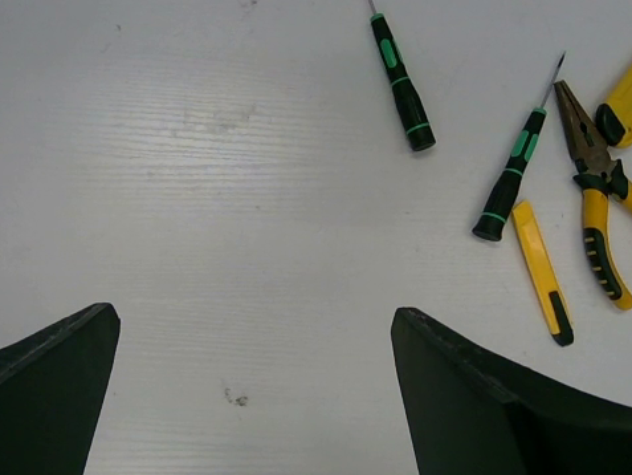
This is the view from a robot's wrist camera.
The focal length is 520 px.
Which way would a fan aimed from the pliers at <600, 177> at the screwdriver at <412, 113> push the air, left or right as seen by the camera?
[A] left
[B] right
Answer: A
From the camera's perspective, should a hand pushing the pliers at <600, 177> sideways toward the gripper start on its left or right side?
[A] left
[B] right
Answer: B
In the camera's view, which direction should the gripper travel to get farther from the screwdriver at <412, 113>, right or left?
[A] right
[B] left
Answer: B
